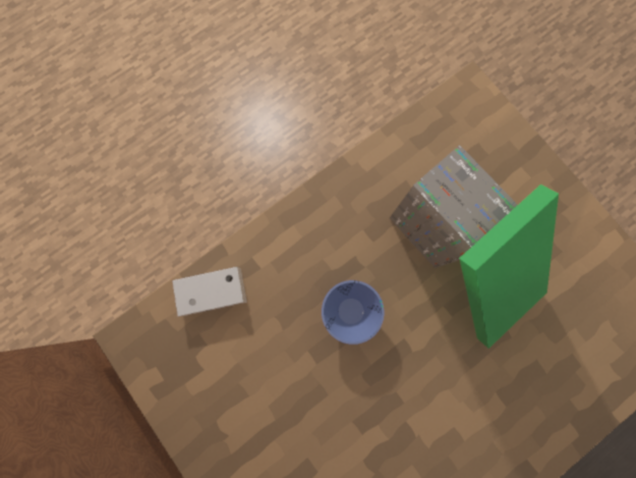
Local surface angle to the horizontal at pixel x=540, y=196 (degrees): 33
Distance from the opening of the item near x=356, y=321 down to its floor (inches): 1.4
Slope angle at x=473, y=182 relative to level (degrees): 0
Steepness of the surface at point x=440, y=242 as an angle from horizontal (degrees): 90
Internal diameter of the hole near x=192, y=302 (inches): 0.4
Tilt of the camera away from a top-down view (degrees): 9
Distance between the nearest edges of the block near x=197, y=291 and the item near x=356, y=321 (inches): 4.3
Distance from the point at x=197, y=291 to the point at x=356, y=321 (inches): 8.8
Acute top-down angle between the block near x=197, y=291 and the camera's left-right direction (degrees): 12
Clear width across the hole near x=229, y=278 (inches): 0.4
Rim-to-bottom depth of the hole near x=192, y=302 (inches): 0.2
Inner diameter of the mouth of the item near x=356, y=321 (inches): 3.1
